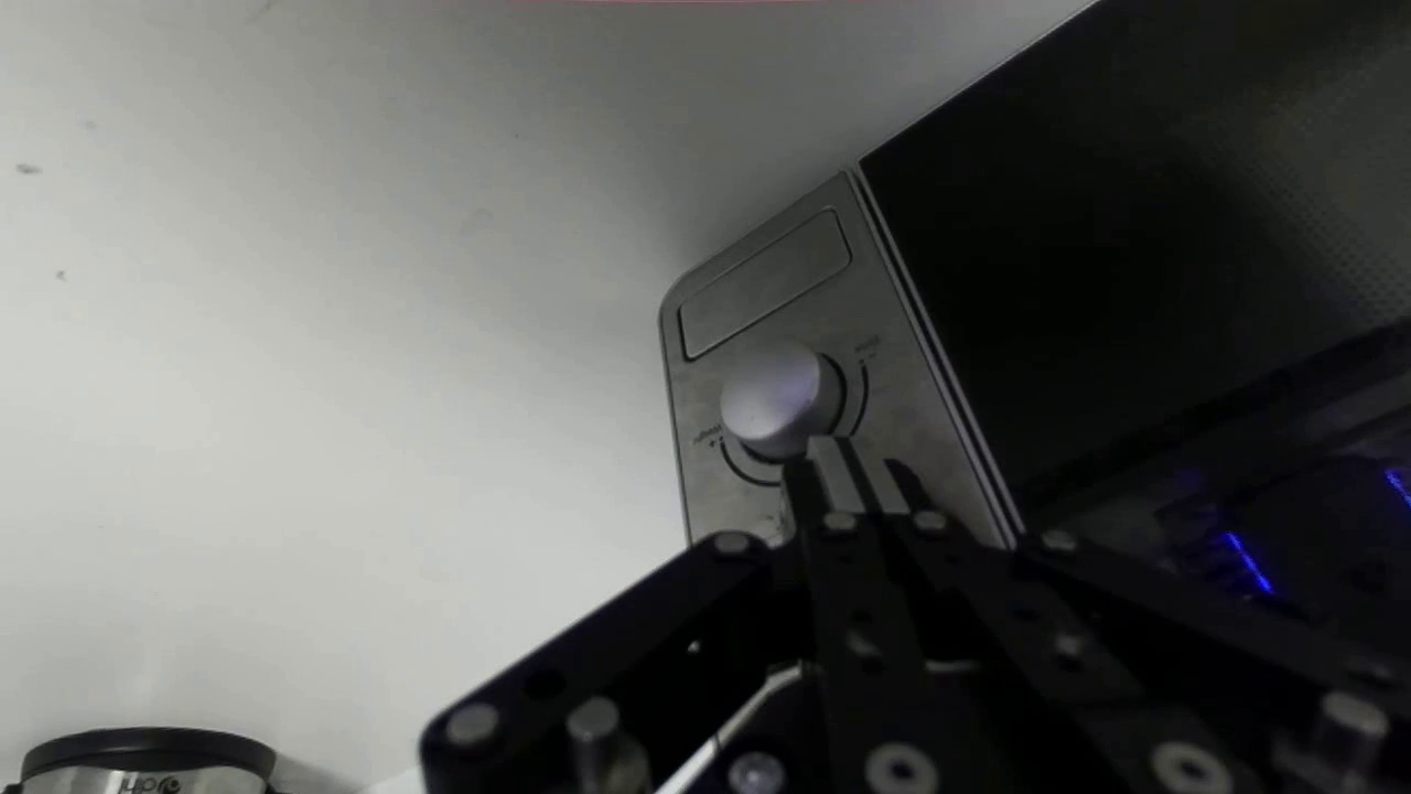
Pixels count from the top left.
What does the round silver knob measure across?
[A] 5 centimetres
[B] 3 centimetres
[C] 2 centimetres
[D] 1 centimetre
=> [B]
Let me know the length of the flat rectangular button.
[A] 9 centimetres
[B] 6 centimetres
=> [B]
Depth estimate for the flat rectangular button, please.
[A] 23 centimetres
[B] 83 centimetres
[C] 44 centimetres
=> [A]
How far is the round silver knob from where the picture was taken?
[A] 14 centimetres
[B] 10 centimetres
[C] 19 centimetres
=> [C]
